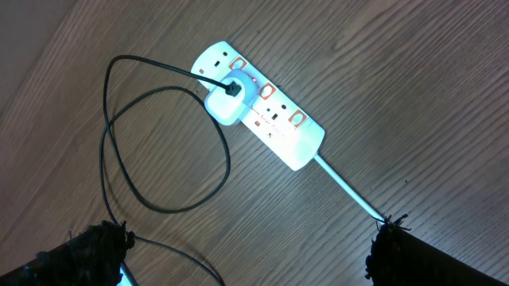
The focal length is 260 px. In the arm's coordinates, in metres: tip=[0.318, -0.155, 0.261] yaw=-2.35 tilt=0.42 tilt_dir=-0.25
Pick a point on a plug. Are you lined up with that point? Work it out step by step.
Plug: pixel (228, 103)
Where the gripper would land: (295, 157)
Gap right in the image ~ -0.080 m
Gap up in the image ~ 0.067 m
Image right, in the arm's axes = (cos(yaw), sin(yaw)) = (cos(-2.35), sin(-2.35)) = (-0.703, -0.711)
Image up, in the arm's axes = (-sin(yaw), cos(yaw)) = (0.711, -0.703)
Move = gap right * image right + gap up * image up = -0.080 * (-0.703, -0.711) + 0.067 * (0.711, -0.703) = (0.104, 0.010) m
New position = tip + move = (0.318, -0.155) + (0.104, 0.010) = (0.422, -0.145) m
Distance to move = sqrt(0.104**2 + 0.010**2) = 0.104 m
Lined up (within 0.02 m)? 0.104 >= 0.02, so no
